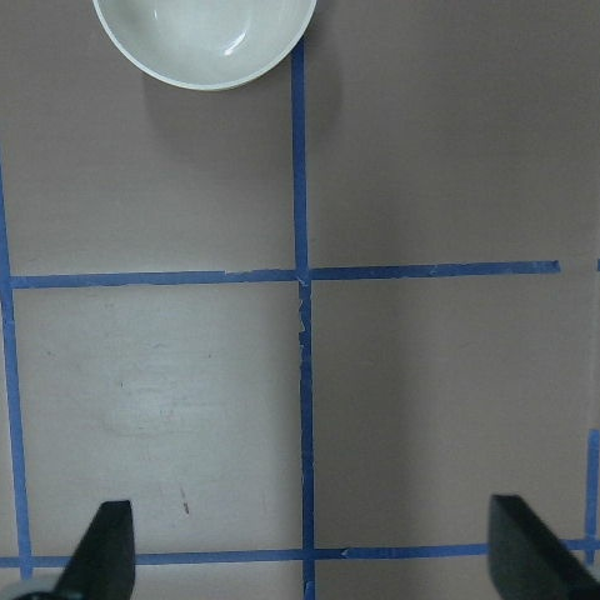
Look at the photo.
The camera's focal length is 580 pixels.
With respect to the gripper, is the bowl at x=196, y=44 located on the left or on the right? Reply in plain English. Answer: To reach the bowl at x=196, y=44, the hand has to go left.
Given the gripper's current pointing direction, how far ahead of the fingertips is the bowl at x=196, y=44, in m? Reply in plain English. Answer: For the fingertips to be even with the bowl at x=196, y=44, the arm must advance 0.313m.
